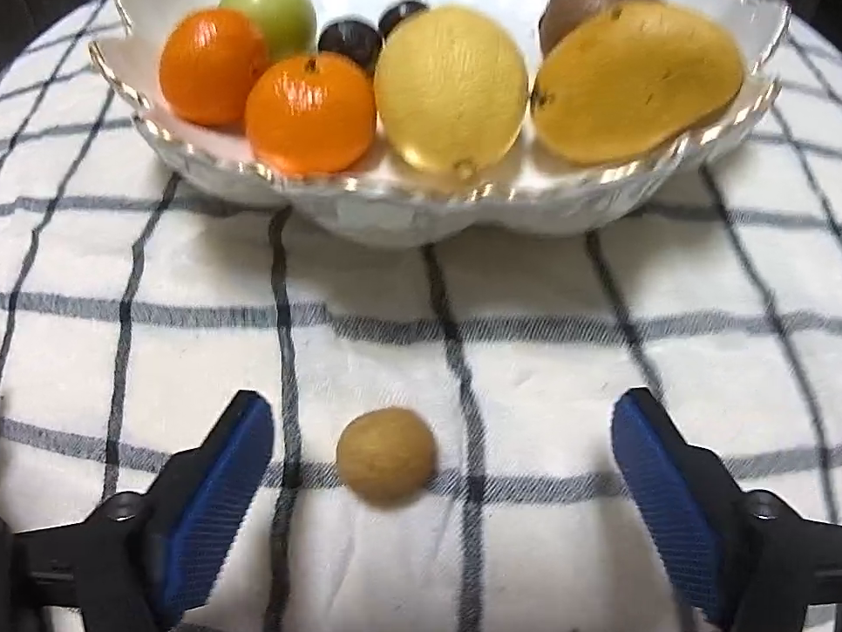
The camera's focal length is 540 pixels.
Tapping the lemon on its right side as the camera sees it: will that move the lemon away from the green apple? no
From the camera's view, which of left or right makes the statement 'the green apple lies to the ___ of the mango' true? left
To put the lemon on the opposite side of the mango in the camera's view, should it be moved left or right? right
